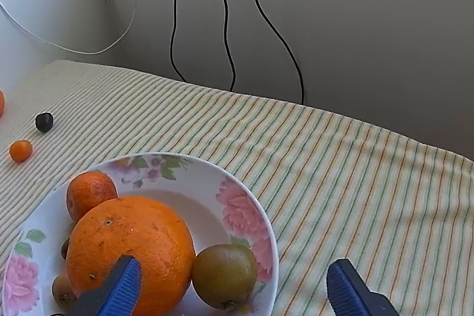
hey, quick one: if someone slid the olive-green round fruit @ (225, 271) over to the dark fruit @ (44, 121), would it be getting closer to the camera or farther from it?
farther
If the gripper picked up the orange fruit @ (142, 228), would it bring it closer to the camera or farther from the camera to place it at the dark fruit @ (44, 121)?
farther
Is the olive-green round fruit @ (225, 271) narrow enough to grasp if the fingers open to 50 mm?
yes
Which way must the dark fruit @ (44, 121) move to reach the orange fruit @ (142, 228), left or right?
right
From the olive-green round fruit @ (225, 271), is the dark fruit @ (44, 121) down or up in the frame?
up
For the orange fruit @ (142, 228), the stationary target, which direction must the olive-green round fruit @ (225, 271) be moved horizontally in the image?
left
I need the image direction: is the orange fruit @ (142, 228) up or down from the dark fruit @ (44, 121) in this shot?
down
